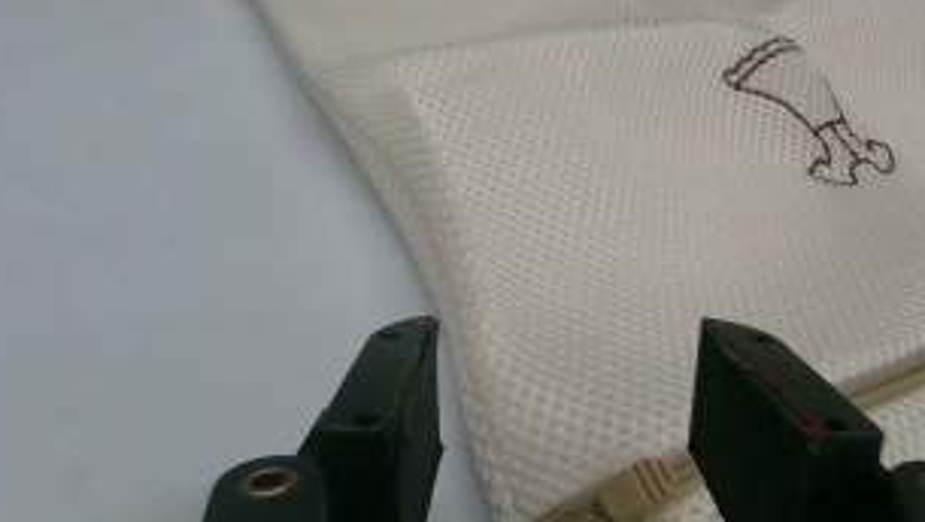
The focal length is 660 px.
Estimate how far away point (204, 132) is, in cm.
23.4
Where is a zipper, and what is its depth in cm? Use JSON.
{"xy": [605, 505], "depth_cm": 15.5}
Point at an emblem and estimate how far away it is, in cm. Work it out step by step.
Location: (811, 110)
Opposite edges: (751, 52), (856, 169)
Apparent size = √((856 − 751)² + (169 − 52)²) = 157 px
True size ≈ 6.8 cm
Depth = focal length × true size / apparent size = 660 × 6.8 / 157 = 28.6 cm
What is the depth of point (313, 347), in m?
0.183
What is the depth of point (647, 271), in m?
0.214
